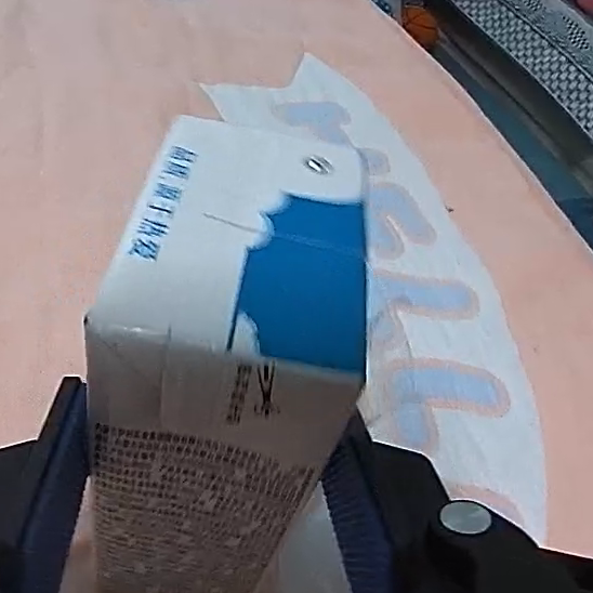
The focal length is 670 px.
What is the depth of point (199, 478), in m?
0.109
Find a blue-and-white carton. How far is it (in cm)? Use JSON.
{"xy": [227, 324], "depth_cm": 9.3}
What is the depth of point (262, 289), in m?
0.098
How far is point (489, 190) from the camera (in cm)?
32.1
